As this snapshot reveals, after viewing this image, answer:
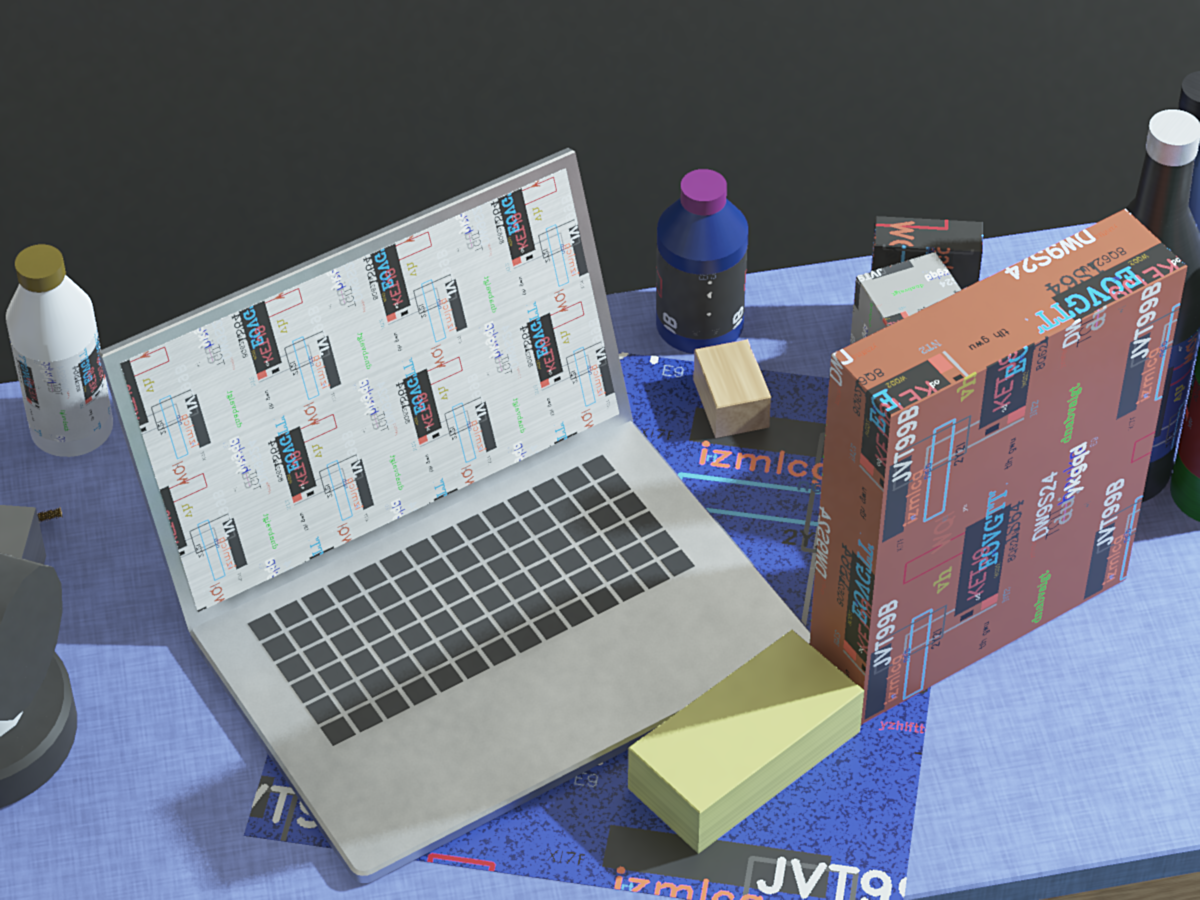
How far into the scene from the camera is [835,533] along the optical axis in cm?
183.6

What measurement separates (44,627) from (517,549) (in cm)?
31.7

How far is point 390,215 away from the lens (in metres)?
2.486

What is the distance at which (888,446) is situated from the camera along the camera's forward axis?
172.8 centimetres

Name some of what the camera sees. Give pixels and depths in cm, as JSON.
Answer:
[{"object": "laptop", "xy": [432, 520], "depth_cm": 201.9}]

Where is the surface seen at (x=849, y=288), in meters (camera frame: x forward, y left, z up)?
(2.171, -0.173, 0.112)

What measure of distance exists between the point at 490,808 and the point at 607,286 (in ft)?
2.652

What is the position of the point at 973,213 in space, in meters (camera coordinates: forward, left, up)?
(2.618, -0.313, 0.198)

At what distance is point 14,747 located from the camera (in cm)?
187.5

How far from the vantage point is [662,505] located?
6.648ft

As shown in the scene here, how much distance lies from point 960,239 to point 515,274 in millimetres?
311

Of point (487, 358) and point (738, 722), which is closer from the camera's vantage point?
point (738, 722)

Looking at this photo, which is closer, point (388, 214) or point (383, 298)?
point (383, 298)

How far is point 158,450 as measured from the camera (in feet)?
6.235

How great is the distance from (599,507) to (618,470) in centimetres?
3.4

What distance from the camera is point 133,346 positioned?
1865mm

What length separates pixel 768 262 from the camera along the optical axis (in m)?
2.614

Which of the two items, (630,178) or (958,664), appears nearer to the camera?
(958,664)
